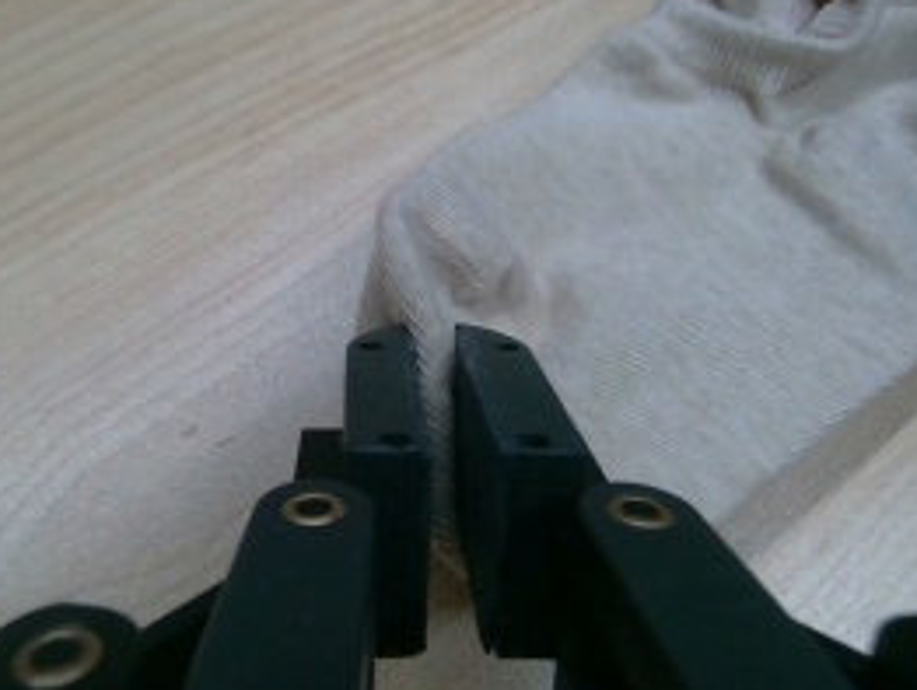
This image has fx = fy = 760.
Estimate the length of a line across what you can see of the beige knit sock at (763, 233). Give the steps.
True span ~ 9.4 cm
Edge pixels: (630, 33), (892, 426)
Apparent span = sqrt((892 - 630)**2 + (426 - 33)**2) = 472 px
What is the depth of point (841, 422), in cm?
10.7
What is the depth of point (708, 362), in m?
0.110
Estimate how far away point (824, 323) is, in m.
0.118
